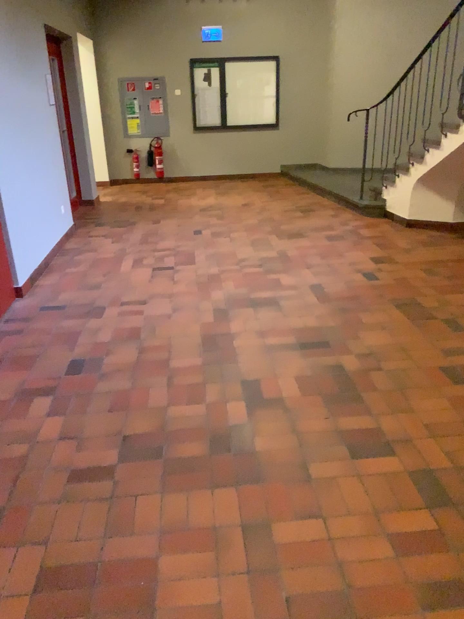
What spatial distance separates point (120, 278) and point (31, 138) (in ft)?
4.93

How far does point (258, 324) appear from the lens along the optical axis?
11.6 feet

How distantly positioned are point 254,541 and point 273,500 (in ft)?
0.71

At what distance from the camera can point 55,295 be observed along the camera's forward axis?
4141mm

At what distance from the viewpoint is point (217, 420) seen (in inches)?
99.3

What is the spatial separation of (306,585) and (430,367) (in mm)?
1626

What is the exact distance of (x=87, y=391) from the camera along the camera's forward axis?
2.80 metres

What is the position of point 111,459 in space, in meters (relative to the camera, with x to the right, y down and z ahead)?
(-0.53, 0.69, 2.27)

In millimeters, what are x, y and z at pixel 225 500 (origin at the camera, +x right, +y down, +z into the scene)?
(-25, 778, 2021)

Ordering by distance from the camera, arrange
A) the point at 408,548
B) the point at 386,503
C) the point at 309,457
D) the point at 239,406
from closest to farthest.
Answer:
the point at 408,548 → the point at 386,503 → the point at 309,457 → the point at 239,406

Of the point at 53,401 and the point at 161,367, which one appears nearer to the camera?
the point at 53,401

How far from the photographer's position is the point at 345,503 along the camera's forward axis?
1.98 metres

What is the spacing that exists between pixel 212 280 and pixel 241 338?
1137 millimetres

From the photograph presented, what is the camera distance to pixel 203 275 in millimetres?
4492

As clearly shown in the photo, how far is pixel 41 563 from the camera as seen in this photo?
1.77 m

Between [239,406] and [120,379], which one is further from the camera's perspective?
[120,379]

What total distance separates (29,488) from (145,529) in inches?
22.2

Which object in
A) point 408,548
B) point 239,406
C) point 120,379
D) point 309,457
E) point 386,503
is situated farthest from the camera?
point 120,379

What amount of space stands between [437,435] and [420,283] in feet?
6.80

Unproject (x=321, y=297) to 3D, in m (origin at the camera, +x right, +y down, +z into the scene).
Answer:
(0.69, -0.04, 3.94)

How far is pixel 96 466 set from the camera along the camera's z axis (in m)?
2.23

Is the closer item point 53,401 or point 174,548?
point 174,548

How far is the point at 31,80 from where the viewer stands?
4.68 m
